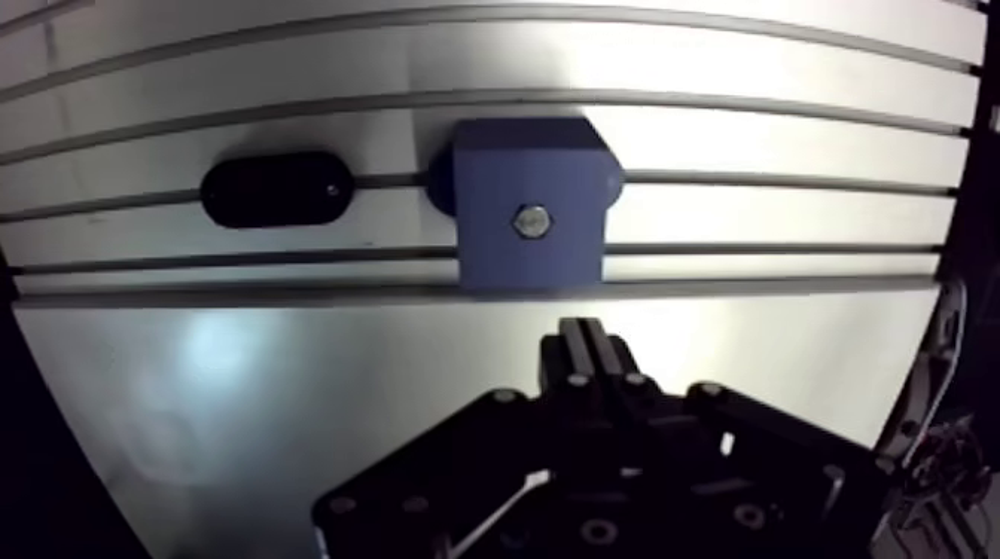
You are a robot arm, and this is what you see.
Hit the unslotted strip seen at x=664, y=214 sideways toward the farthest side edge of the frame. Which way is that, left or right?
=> left
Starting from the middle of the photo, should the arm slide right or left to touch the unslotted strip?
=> right
